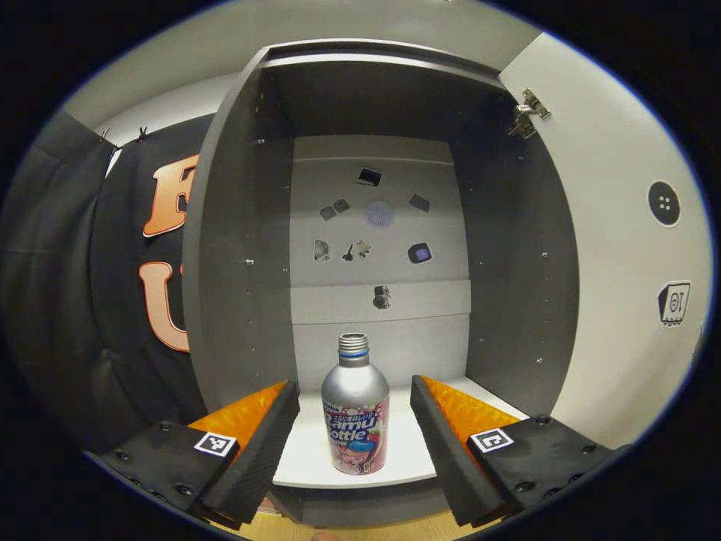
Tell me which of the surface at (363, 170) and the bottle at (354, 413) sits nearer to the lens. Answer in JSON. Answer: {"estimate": "bottle at (354, 413)"}
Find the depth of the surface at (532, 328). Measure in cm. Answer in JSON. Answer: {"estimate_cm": 27.3}
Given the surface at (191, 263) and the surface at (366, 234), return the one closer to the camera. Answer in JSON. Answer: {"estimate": "surface at (191, 263)"}
